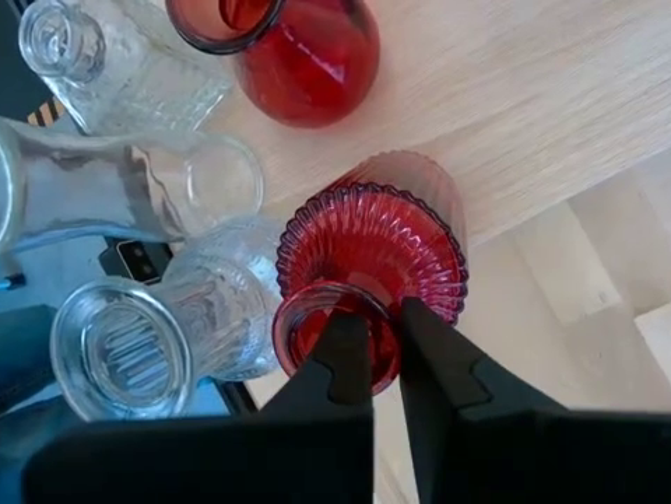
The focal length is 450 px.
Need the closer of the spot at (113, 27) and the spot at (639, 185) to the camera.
It's the spot at (113, 27).
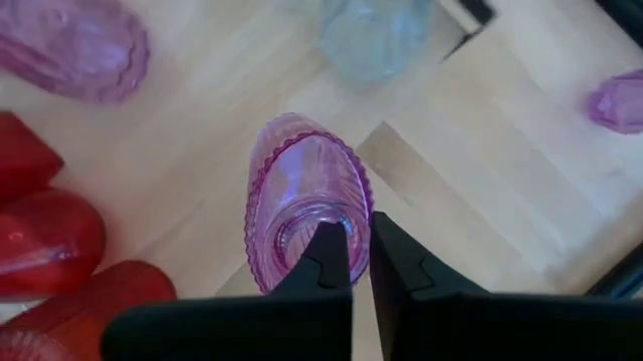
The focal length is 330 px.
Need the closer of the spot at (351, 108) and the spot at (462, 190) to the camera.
It's the spot at (351, 108).
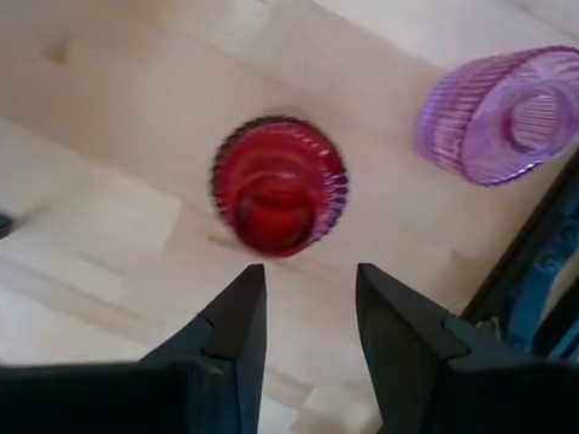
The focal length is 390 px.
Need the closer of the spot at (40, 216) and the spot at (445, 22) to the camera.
It's the spot at (445, 22).
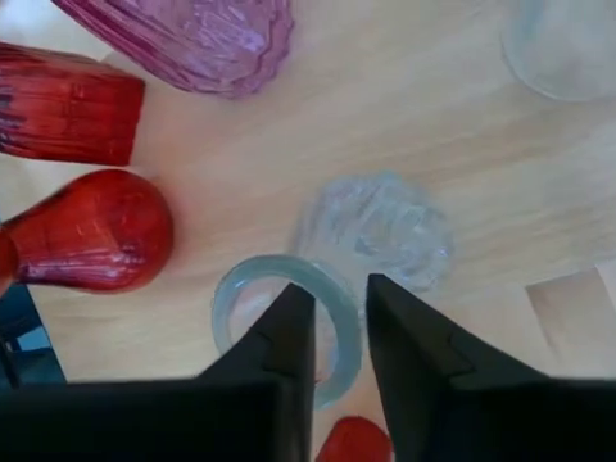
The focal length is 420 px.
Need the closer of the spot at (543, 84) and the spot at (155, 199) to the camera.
It's the spot at (543, 84).
